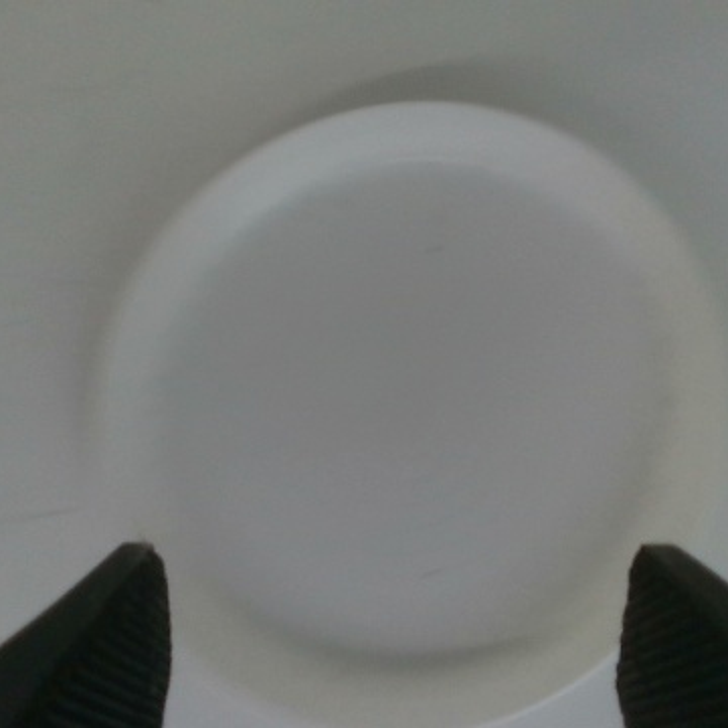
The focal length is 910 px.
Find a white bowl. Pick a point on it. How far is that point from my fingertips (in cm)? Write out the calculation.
Where the fingertips would meet: at (399, 605), depth ≈ 11.9 cm
White bowl: at (409, 375), depth ≈ 29.2 cm
Forward = object depth − fingertip depth = 29.2 − 11.9 = 17.3 cm
Right of the fingertips ≈ 1.3 cm
Down from the fingertips ≈ -2.7 cm
Straight-line distance = √(forward² + right² + down²) = √(17.3² + 1.3² + (-2.7)²) = 17.6 cm
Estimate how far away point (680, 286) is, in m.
0.272
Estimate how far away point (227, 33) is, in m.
0.331
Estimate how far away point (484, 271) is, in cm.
29.3
